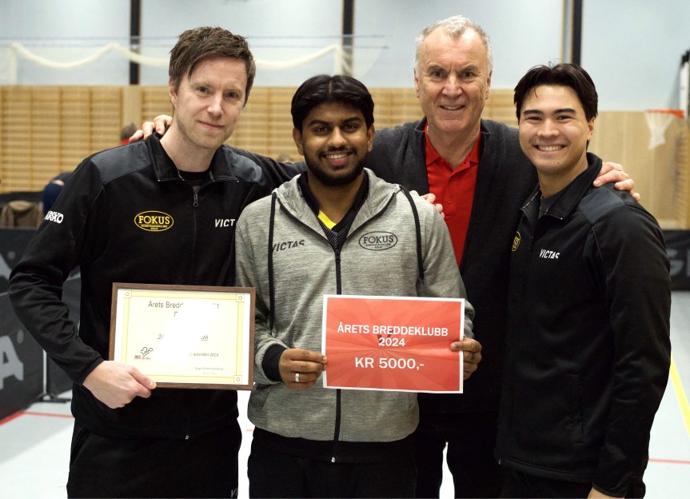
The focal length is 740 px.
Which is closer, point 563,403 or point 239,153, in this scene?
point 563,403

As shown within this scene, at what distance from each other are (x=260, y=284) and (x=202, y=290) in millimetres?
191

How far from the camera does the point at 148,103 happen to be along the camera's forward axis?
45.1 ft

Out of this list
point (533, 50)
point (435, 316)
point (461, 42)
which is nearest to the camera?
point (435, 316)

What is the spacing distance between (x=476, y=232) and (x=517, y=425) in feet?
2.40

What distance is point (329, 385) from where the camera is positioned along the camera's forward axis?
226 centimetres

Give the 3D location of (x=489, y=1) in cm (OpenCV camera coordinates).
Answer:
(262, -449, 1334)

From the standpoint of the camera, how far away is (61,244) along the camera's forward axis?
8.01 ft

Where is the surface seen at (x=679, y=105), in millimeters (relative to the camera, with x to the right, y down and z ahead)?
(5853, -2513, 12883)

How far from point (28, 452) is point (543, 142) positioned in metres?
4.51

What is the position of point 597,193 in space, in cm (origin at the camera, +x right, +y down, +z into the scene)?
(80, -18, 233)

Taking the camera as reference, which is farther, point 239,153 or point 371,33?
point 371,33

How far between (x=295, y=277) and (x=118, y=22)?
13.5 metres

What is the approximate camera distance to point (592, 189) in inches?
92.9

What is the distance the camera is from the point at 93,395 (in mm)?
2533

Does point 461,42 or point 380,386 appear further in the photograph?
point 461,42

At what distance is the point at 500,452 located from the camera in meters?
2.51

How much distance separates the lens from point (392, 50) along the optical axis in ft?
43.1

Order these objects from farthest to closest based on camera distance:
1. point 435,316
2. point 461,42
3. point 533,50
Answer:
point 533,50 > point 461,42 > point 435,316

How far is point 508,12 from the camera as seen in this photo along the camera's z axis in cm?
1323

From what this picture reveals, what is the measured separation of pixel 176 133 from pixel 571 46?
12.0m

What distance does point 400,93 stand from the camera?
12.8 meters

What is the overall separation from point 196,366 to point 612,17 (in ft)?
42.2
